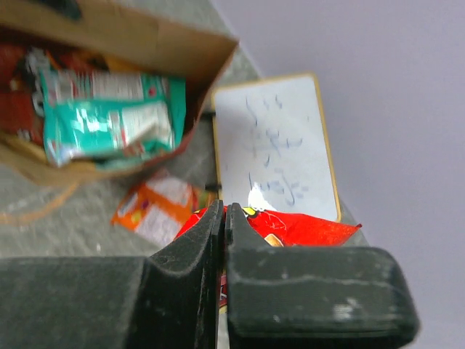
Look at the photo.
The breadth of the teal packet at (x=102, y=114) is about 16 centimetres.
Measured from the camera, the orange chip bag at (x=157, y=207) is 46 centimetres away.
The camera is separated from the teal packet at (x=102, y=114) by 35 centimetres.
